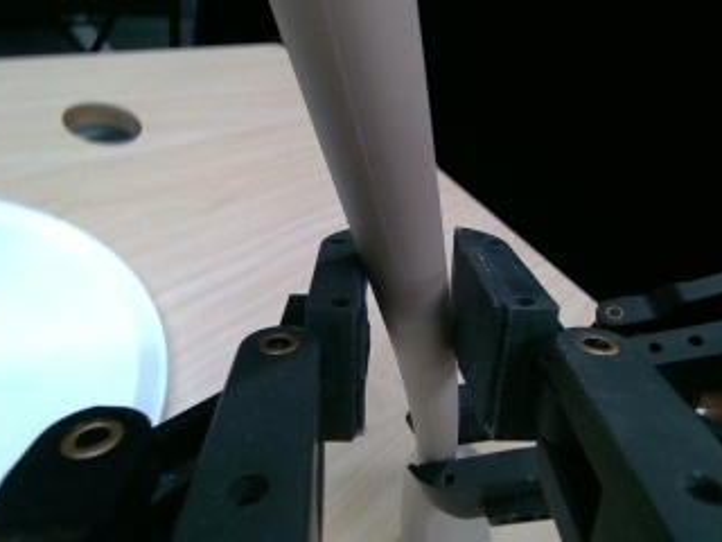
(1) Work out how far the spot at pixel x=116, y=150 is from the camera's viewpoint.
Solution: ~34 centimetres
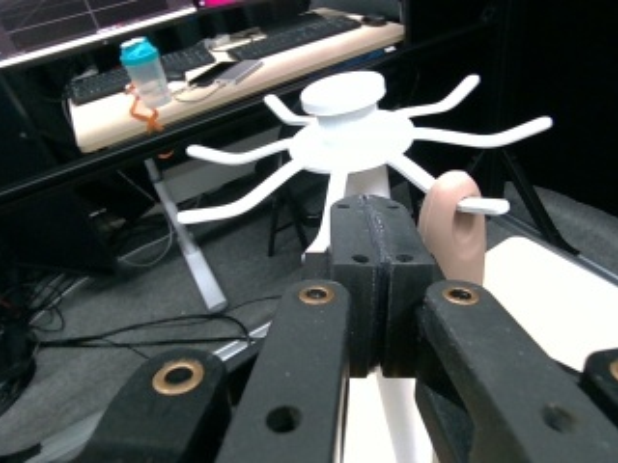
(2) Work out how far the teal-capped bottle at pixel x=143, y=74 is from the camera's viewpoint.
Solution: ~109 centimetres
